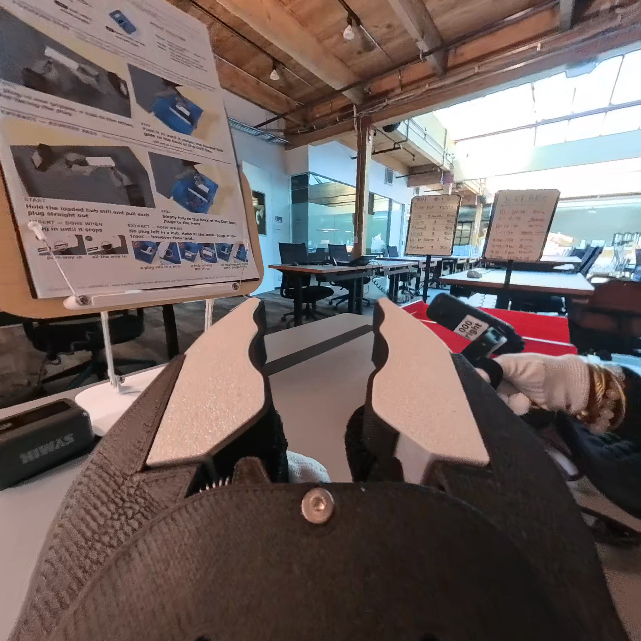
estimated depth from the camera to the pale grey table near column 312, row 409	15.1 in
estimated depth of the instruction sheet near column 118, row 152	13.7 in
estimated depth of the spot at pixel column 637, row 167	163.8 in
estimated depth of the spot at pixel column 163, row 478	2.3 in
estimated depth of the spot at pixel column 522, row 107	170.3 in
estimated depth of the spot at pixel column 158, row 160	15.0 in
